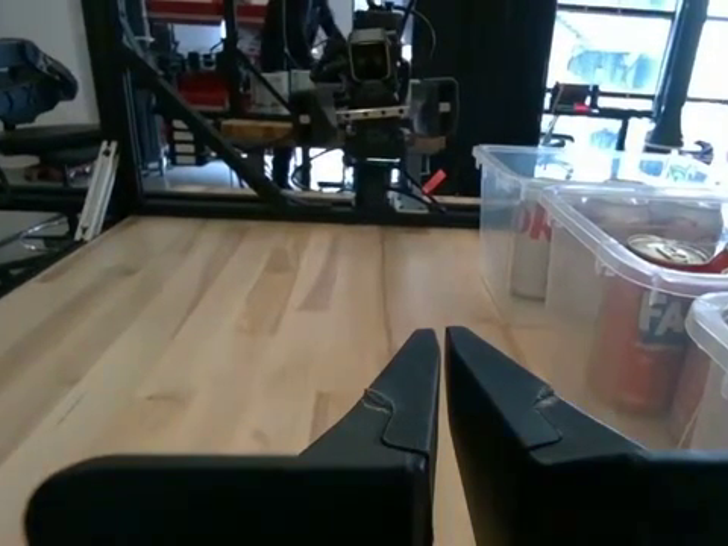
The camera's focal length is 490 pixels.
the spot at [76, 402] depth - 36.3cm
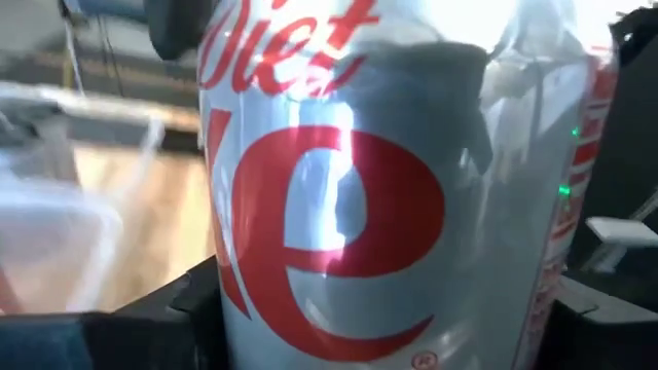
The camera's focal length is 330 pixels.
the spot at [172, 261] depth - 45.5cm
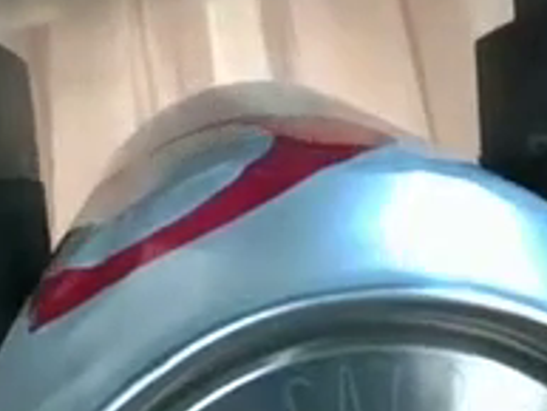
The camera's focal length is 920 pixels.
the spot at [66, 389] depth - 7.2cm
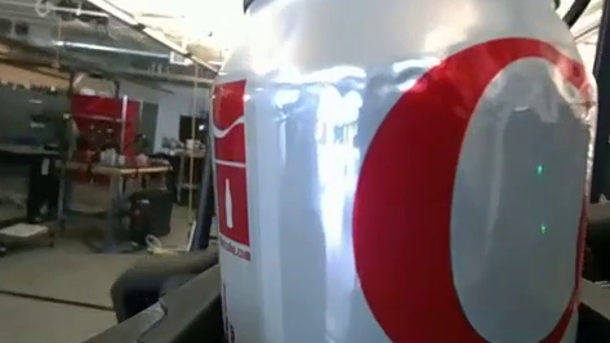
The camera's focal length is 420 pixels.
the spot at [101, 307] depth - 312.0cm
